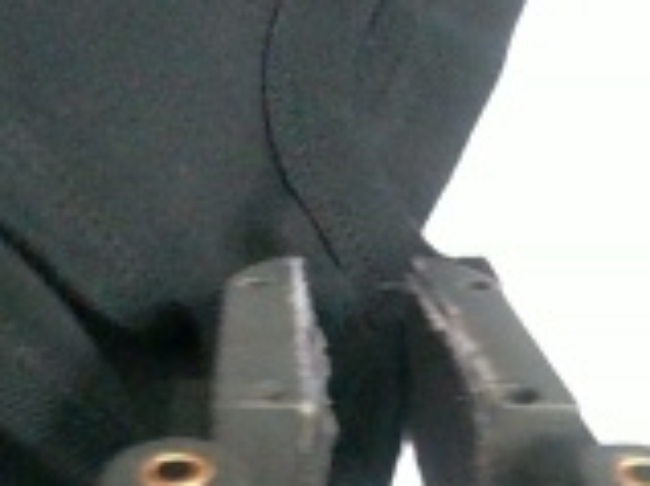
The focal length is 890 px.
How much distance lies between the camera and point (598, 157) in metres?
0.190

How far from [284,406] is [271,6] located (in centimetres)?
10.5

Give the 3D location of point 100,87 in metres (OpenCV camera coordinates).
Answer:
(-0.037, -0.025, 0.143)

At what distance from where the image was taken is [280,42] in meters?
0.159

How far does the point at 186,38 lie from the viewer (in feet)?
0.507

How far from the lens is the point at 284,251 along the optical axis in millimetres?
132

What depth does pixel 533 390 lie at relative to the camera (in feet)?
0.269

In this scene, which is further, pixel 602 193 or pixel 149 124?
pixel 602 193

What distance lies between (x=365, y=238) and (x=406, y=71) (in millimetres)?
47

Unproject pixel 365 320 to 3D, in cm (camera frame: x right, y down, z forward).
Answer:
(0.5, 1.1, 12.1)

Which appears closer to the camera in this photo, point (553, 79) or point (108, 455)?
point (108, 455)

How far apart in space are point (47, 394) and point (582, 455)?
0.191 feet

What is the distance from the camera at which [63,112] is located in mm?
138

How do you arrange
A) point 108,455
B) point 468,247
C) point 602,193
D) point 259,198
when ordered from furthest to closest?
1. point 602,193
2. point 468,247
3. point 259,198
4. point 108,455

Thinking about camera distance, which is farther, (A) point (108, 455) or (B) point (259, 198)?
(B) point (259, 198)

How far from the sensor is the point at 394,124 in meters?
0.166

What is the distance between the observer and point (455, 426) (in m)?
0.086

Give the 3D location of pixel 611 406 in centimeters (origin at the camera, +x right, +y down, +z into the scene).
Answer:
(5.1, 2.9, 16.1)

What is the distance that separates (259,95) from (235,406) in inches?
3.41

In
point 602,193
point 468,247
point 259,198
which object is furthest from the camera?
point 602,193

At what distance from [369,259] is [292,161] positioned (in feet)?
0.072

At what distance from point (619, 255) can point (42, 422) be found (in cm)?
12.3

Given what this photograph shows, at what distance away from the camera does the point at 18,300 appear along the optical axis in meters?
0.119
